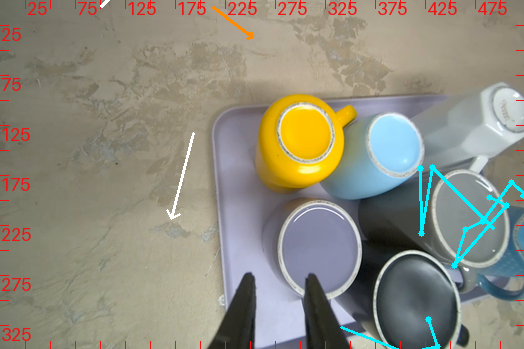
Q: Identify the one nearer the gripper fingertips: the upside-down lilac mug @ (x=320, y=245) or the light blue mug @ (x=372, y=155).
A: the upside-down lilac mug
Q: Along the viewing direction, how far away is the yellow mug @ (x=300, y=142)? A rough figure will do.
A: about 18 cm
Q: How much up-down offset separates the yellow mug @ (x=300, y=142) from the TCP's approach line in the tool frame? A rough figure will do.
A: up: 3 cm
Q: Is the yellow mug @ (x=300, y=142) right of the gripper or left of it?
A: right
